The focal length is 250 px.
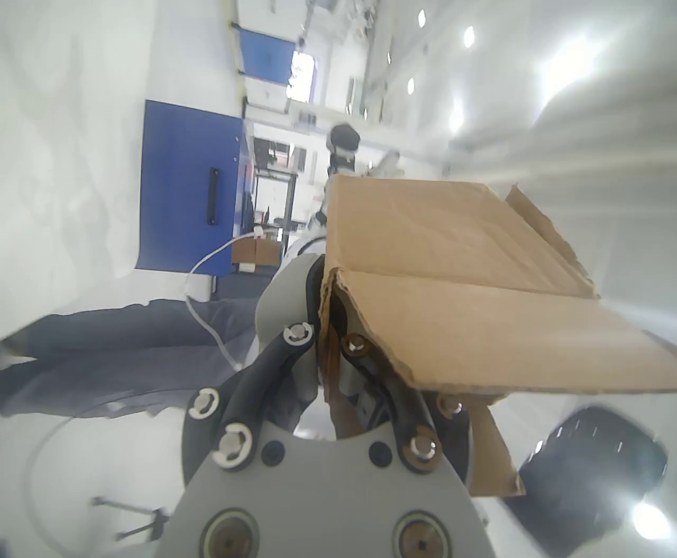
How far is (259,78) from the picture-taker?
513.7 cm

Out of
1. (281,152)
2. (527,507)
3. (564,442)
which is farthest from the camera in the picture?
(281,152)

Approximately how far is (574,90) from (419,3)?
3493 mm

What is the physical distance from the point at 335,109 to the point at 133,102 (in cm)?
723.4

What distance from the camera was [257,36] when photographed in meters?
3.929

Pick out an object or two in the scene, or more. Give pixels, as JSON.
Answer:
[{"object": "carton", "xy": [448, 296]}]

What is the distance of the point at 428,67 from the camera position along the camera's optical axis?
17.619 ft

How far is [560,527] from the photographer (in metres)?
0.310

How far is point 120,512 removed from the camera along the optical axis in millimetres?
1732

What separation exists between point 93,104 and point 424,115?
7426 mm

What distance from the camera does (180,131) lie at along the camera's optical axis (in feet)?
1.907

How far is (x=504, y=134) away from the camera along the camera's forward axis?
4.550m

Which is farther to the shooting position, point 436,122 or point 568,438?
point 436,122

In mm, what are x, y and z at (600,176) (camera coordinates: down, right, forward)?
(-1418, 3741, 3190)

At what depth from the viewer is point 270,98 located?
5901 millimetres

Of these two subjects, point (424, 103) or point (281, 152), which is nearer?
point (424, 103)

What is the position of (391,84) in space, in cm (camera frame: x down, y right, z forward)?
(-481.7, 154.0, 609.6)

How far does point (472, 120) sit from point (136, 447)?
726.5 centimetres
